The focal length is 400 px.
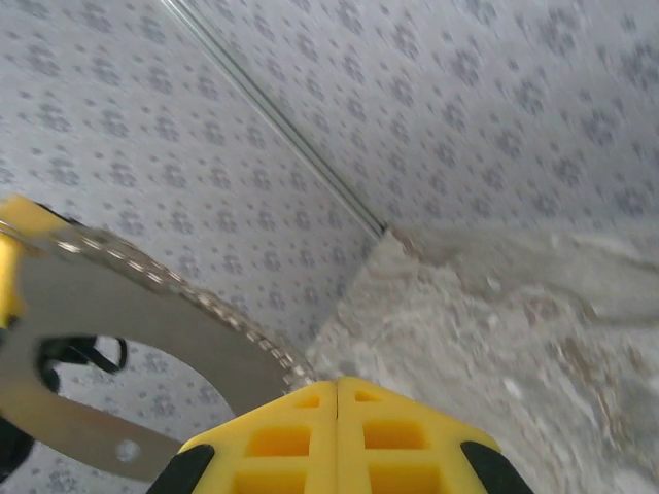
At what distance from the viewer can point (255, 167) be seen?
83.5 cm

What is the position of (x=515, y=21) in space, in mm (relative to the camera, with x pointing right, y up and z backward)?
(198, 243, -427)

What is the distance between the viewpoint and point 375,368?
2.245 feet

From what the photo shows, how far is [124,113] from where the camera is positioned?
699mm

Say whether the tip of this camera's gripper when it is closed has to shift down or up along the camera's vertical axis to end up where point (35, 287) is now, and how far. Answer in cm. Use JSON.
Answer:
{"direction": "up", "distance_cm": 1.9}

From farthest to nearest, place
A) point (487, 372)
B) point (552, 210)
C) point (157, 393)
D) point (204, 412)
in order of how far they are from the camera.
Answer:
point (204, 412) → point (157, 393) → point (552, 210) → point (487, 372)

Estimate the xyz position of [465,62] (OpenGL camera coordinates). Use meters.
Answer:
(0.170, 0.233, -0.502)

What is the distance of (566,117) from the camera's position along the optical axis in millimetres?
485

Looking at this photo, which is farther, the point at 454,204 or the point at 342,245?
the point at 342,245

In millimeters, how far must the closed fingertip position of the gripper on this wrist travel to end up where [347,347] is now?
696

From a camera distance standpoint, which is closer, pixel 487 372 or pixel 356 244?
pixel 487 372

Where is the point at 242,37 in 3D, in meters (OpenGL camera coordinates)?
(-0.159, 0.377, -0.717)

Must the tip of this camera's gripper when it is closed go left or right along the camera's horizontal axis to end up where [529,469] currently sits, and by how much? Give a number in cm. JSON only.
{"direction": "right", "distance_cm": 21.7}

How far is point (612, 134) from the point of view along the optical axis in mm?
467

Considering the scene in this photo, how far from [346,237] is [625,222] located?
1.830 feet

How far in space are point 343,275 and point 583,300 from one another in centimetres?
53.9

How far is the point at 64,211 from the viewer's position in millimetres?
657

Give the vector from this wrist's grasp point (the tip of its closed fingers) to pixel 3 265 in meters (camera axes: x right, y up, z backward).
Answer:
(-0.125, 0.029, -0.057)

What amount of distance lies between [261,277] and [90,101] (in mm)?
442

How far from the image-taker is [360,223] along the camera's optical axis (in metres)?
0.988

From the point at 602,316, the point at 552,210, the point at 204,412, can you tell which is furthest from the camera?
the point at 204,412

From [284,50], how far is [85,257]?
2.058 feet

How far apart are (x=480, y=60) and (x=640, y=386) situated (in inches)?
16.08

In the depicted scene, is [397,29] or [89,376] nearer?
[397,29]

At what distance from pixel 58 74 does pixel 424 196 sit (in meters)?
0.670

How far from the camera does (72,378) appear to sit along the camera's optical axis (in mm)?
672

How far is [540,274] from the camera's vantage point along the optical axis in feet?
1.936
